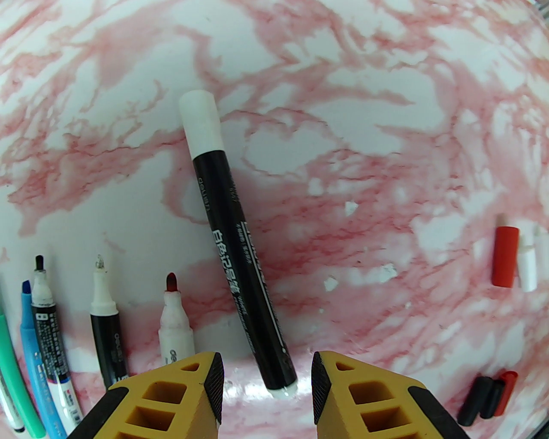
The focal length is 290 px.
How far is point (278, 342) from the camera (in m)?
0.114
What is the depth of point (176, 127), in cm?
12.9
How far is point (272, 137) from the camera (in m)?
0.132
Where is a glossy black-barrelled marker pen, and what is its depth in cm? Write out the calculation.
Location: (197, 106)
Opposite edges: (218, 250), (251, 240)
Size in pixels = √((251 − 218)² + (250 − 240)²) = 34 px
Real size ≈ 1.4 cm
Distance = focal length × real size / size in pixels = 290 × 1.4 / 34 = 11.9 cm
